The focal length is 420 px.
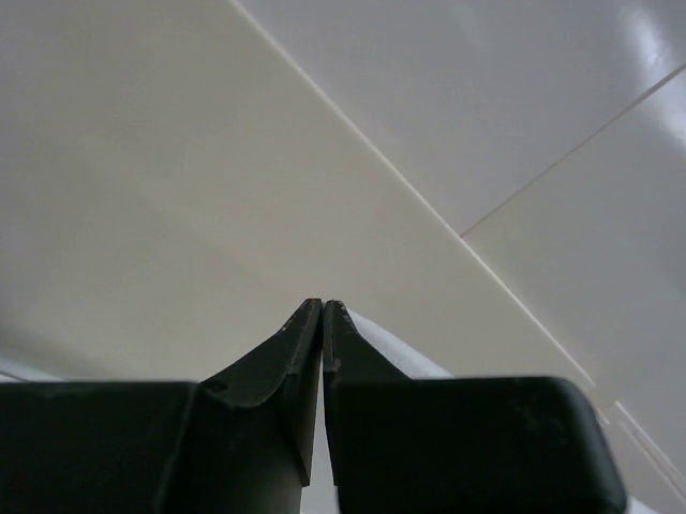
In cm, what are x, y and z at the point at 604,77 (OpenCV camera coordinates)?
(32.5, -22.4, 50.0)

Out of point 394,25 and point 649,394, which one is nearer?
point 394,25

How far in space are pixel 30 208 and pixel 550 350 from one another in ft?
2.683

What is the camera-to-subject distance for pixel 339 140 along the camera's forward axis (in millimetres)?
468

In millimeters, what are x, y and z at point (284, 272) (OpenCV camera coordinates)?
(-67, 13, 557)

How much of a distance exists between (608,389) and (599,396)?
0.082 feet

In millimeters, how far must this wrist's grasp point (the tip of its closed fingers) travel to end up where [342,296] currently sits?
449

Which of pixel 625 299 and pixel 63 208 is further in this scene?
pixel 625 299

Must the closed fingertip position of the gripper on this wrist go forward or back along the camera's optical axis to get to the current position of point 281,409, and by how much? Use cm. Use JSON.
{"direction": "back", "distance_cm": 8.6}

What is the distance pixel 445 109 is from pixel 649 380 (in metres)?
0.803

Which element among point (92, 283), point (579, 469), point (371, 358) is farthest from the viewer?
point (92, 283)

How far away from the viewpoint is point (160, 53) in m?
0.387

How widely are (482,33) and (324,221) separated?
10.70 inches

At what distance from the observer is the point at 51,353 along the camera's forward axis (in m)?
0.579

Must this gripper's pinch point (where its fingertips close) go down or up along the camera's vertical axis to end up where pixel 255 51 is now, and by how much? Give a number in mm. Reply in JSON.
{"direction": "up", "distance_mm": 221}

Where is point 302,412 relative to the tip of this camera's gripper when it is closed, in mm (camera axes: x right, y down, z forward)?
(-2, 17, -57)

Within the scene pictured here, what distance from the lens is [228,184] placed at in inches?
18.62

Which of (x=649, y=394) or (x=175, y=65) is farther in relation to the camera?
(x=649, y=394)

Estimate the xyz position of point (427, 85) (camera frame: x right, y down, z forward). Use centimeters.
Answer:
(10.3, -19.9, 46.4)

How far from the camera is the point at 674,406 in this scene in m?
0.968

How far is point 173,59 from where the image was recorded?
392mm

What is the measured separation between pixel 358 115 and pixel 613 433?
2.867 ft

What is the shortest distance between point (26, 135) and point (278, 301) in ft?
1.111

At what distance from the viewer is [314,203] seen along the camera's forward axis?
505mm

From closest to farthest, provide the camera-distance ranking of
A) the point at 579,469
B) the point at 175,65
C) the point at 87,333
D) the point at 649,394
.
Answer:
1. the point at 579,469
2. the point at 175,65
3. the point at 87,333
4. the point at 649,394

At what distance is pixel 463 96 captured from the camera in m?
0.482

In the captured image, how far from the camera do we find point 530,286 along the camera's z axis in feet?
2.202
